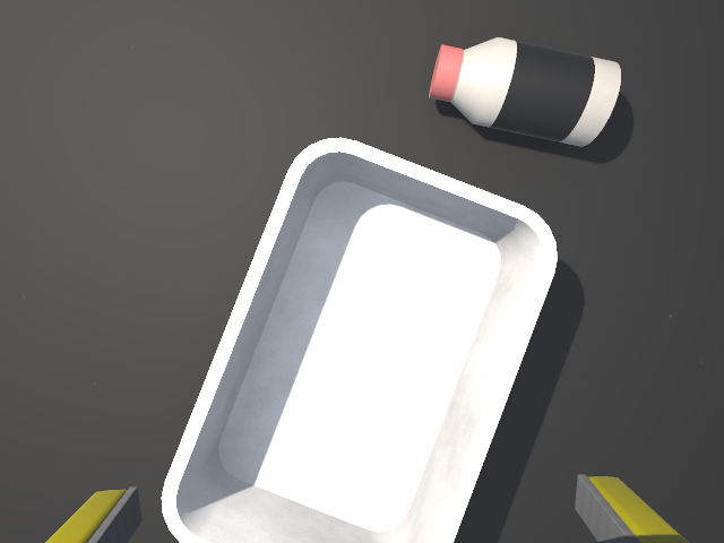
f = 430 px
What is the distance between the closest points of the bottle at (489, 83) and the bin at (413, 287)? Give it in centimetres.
5.2

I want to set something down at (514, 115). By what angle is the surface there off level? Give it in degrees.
64

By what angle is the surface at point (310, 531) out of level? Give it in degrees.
90

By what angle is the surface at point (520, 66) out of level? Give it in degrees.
1

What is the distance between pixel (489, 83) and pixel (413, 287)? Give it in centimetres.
12.7

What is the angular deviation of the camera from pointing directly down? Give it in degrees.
2

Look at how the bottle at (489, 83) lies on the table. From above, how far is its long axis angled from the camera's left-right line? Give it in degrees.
12

